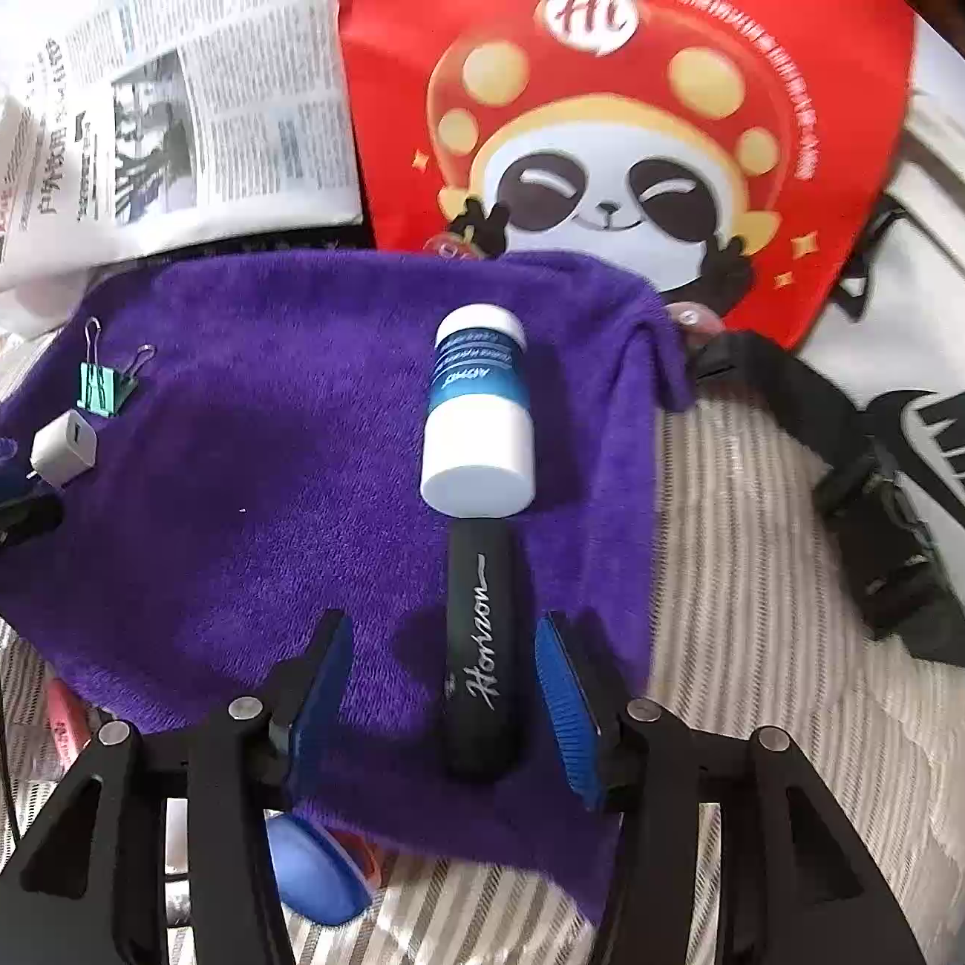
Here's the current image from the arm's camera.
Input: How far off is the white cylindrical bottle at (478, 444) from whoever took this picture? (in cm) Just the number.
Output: 13
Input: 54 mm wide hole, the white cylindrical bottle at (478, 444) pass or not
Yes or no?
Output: yes
